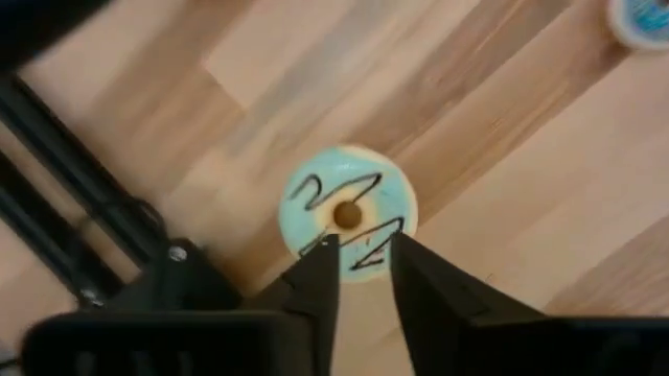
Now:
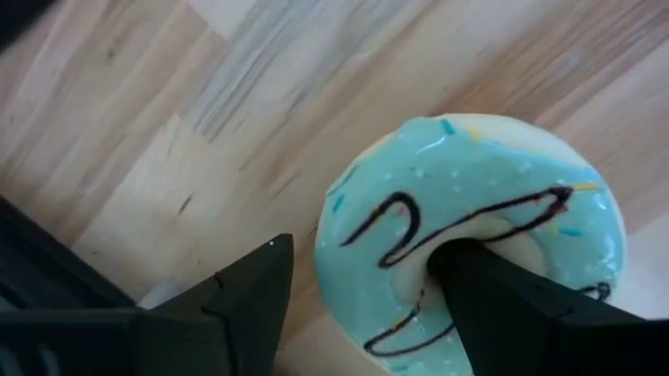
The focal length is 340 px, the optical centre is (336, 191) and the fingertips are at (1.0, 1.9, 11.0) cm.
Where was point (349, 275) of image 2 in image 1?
[292, 213]
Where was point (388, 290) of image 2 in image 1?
[309, 222]
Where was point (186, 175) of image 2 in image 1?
[219, 176]
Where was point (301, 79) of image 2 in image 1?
[279, 129]
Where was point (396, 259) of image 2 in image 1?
[312, 206]
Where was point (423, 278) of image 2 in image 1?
[330, 219]
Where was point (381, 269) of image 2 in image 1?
[305, 211]
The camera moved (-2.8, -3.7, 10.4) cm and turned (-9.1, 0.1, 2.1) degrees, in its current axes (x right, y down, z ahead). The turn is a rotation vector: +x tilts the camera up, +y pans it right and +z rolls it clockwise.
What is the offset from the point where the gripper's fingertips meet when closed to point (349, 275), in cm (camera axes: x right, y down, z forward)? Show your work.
Match in image 1: (292, 213)
Lens distortion: small
With the camera's turn undone = (292, 213) rotated by (9.1, -0.1, -2.1) degrees = (291, 161)
Shift in y = 161 − 275 = -114 px
Pixels from centre = 161 − 191 = -30 px
Depth = (focal length × move down − pixels from centre × move ahead) ÷ shift = (340 × (-3.7) − (-30) × 10.4) ÷ (-114) = (-1258 − (-312)) ÷ (-114) = -946 ÷ (-114) = 8.3 cm
Right of the camera = (x − centre x) × depth ÷ focal length = (349 − 336) × 8.3 ÷ 340 = 0.3 cm
Down from the camera = (y − centre y) × depth ÷ focal length = (275 − 191) × 8.3 ÷ 340 = 2.1 cm
Offset = (right, down, depth) − fingertips = (0.3, 2.1, 8.3) − (1.0, 1.9, 11.0) = (-0.7, 0.2, -2.7) cm
Between the fingers? maybe
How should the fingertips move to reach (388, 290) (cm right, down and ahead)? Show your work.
Match in image 1: (309, 222)
Lens distortion: small
With the camera's turn undone = (309, 222) rotated by (9.1, -0.1, -2.1) degrees = (309, 169)
Shift in y = 169 − 290 = -121 px
Pixels from centre = 169 − 191 = -22 px
Depth = (focal length × move down − pixels from centre × move ahead) ÷ shift = (340 × (-3.7) − (-22) × 10.4) ÷ (-121) = (-1258 − (-228.8)) ÷ (-121) = -1029.2 ÷ (-121) = 8.5 cm
Right of the camera = (x − centre x) × depth ÷ focal length = (388 − 336) × 8.5 ÷ 340 = 1.3 cm
Down from the camera = (y − centre y) × depth ÷ focal length = (290 − 191) × 8.5 ÷ 340 = 2.5 cm
Offset = (right, down, depth) − fingertips = (1.3, 2.5, 8.5) − (1.0, 1.9, 11.0) = (0.3, 0.6, -2.5) cm
Between the fingers? yes
